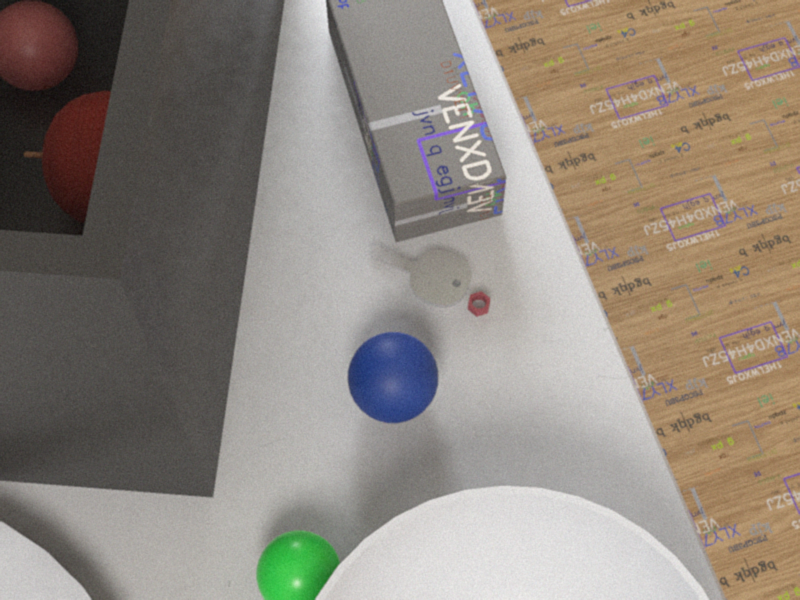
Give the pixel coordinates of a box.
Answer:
(417, 114)

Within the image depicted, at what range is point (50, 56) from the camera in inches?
27.31

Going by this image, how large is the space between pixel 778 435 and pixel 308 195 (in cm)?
87.9

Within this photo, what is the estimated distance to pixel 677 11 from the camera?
1.665m

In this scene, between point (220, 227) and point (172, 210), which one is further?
point (220, 227)

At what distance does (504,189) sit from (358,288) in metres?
0.081

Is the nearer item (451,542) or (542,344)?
(451,542)

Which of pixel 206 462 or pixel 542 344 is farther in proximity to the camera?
pixel 542 344

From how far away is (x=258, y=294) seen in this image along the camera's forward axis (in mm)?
679

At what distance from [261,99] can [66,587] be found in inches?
9.56

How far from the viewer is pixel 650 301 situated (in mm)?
1514

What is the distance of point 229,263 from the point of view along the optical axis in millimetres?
636

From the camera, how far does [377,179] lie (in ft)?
2.280

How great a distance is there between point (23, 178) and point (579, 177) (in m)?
0.952

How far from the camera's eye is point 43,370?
0.514m

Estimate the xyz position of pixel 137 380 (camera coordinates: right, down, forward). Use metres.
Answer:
(-0.092, 0.028, 0.515)

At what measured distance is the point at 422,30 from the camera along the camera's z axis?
694 millimetres

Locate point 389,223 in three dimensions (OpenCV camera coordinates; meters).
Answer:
(-0.005, -0.036, 0.694)

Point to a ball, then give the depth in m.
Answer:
(36,45), 0.689 m
